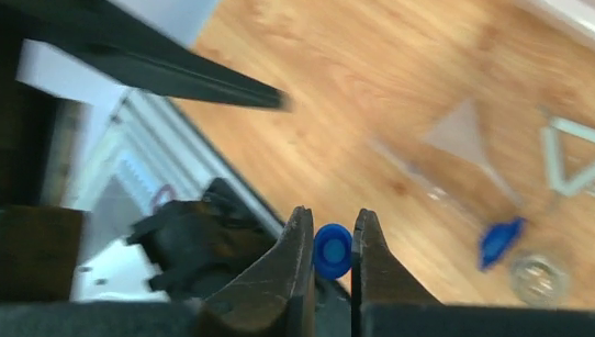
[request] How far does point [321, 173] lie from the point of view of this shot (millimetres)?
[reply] roughly 512 millimeters
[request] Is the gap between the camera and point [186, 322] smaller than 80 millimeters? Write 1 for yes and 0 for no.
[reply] 1
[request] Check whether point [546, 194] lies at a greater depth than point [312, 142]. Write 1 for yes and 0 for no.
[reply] 0
